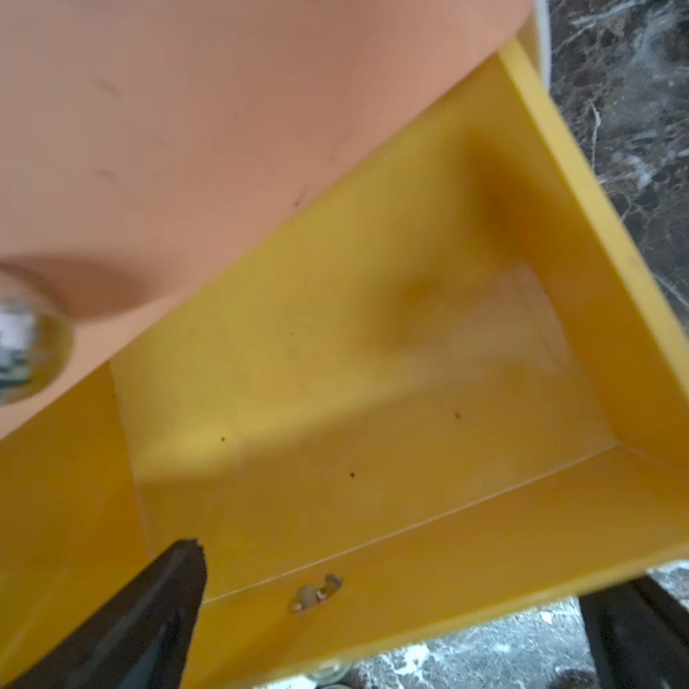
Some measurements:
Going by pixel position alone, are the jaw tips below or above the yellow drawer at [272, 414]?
The jaw tips appear below the yellow drawer at [272, 414] in the photo.
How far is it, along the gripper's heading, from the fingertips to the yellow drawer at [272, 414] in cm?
Moving straight along its axis, the tool tip reaches the level of the yellow drawer after 8.0 centimetres.
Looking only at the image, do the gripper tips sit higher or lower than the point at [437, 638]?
In the image, the gripper tips appear higher than the point at [437, 638].
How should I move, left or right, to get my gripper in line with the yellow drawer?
With the gripper as reference, the yellow drawer sits to the left.
